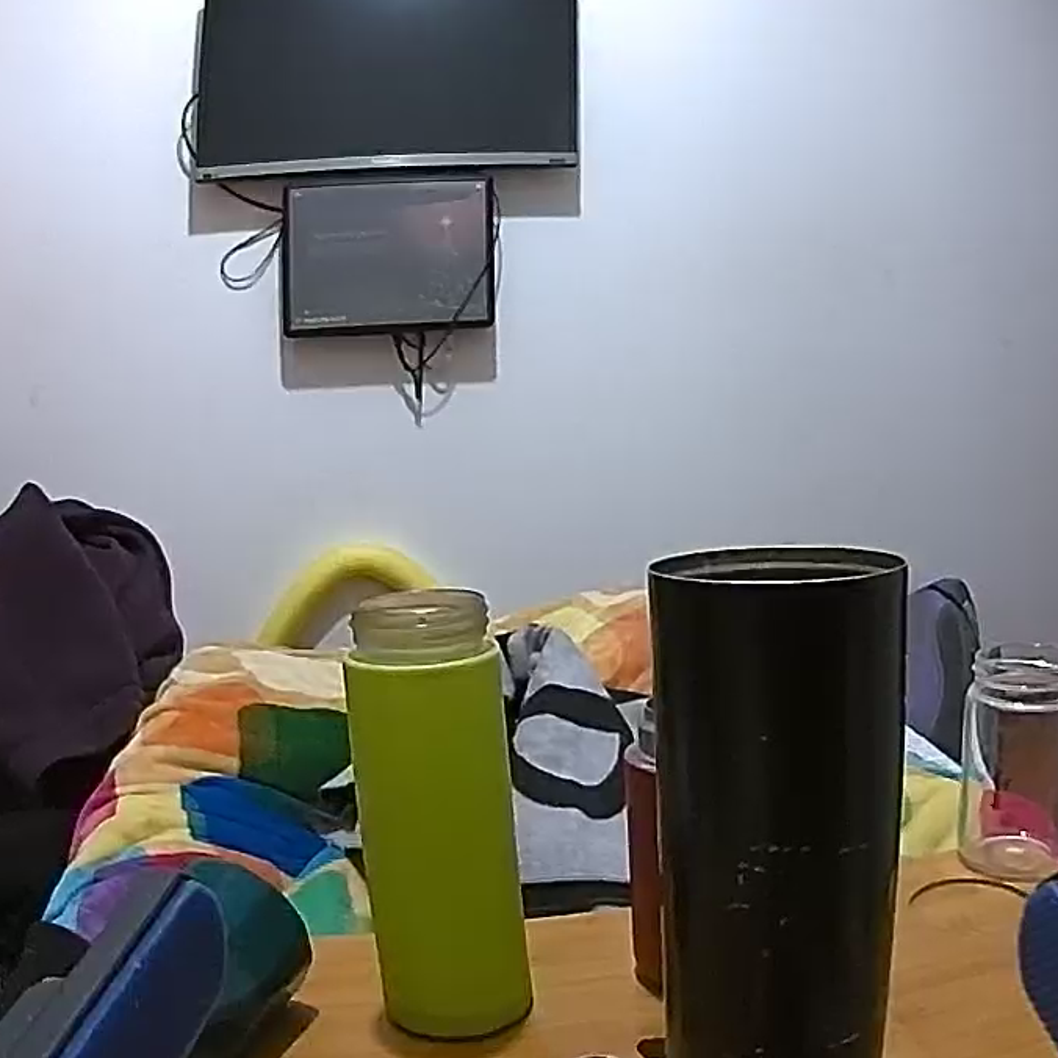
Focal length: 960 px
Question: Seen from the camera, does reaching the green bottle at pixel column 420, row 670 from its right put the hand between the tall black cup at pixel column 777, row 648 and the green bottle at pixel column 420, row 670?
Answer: Yes.

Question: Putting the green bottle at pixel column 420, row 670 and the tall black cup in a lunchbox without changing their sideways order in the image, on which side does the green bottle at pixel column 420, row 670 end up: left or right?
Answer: Left.

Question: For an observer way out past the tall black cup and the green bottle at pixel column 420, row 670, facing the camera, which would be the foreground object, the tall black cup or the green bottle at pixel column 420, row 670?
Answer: The green bottle.

